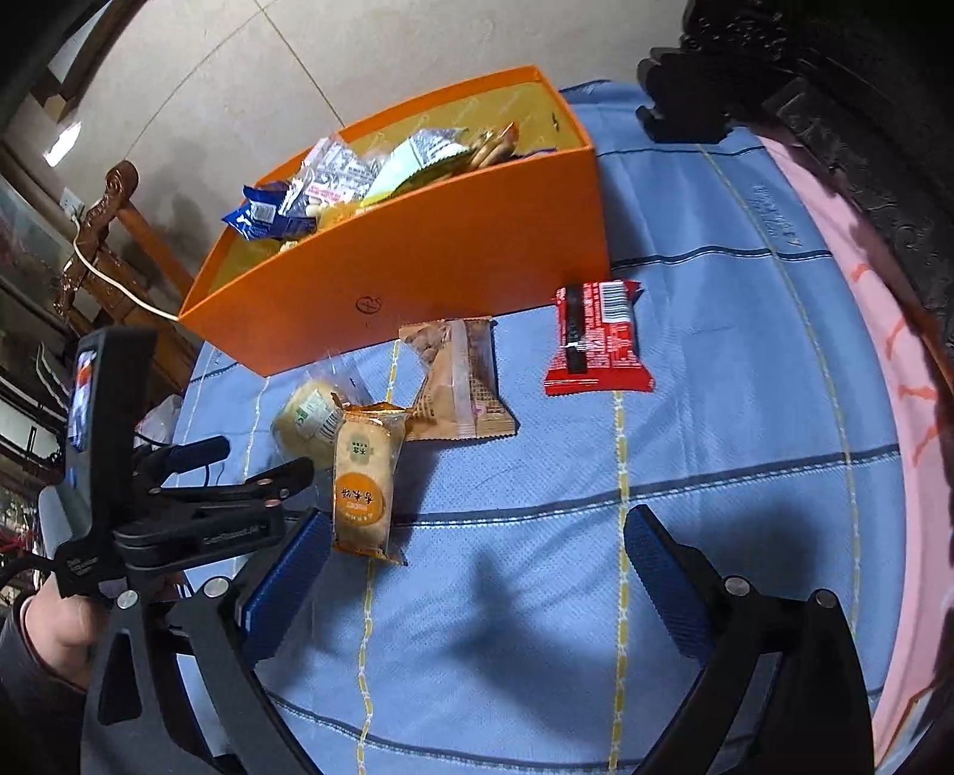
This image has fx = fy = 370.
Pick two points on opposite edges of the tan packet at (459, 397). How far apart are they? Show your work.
Physical size ≈ 7.6 cm
Opposite edges: (455, 320), (462, 440)
Size in the image = √((462 − 455)² + (440 − 320)²) = 120 px
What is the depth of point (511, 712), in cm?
15.0
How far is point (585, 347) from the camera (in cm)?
20.2
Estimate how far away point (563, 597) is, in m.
0.172
